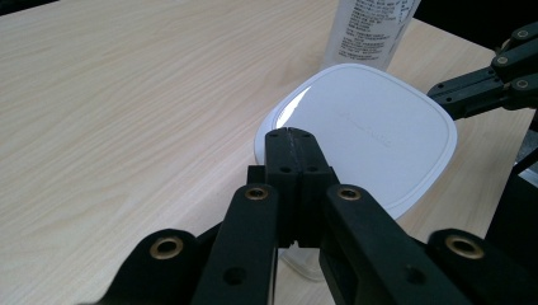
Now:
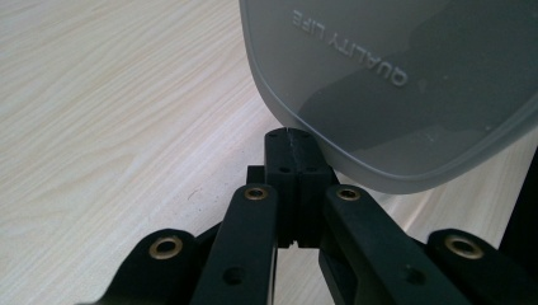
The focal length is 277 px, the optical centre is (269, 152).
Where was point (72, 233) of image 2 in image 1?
[61, 270]
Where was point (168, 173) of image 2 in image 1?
[157, 215]
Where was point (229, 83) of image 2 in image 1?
[221, 130]
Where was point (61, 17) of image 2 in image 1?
[73, 59]
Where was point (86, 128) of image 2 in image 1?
[85, 167]
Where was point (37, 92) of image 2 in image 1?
[43, 129]
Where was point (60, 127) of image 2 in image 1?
[61, 165]
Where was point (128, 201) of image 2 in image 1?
[118, 240]
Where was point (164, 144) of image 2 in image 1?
[156, 186]
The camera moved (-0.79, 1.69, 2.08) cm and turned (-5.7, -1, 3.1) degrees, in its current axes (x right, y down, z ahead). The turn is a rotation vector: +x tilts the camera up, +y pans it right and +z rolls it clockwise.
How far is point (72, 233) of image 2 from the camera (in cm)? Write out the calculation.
Same point in image 1: (61, 270)
Lens distortion: small
Corrected for the turn = (61, 270) rotated by (5.7, 1, -3.1) degrees = (82, 248)
Disparity in y = 248 − 233 = 15 px
Pixels from centre = 248 − 152 = 96 px
Depth = (focal length × move down − pixels from centre × move ahead) ÷ disparity = (277 × 1.69 − 96 × 2.08) ÷ 15 = (468.13 − 199.68) ÷ 15 = 268.45 ÷ 15 = 17.9 cm
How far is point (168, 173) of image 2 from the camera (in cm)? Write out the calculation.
Same point in image 1: (157, 215)
Lens distortion: small
Corrected for the turn = (157, 215) rotated by (5.7, 1, -3.1) degrees = (167, 192)
Disparity in y = 192 − 173 = 19 px
Pixels from centre = 192 − 152 = 40 px
Depth = (focal length × move down − pixels from centre × move ahead) ÷ disparity = (277 × 1.69 − 40 × 2.08) ÷ 19 = (468.13 − 83.2) ÷ 19 = 384.93 ÷ 19 = 20.3 cm
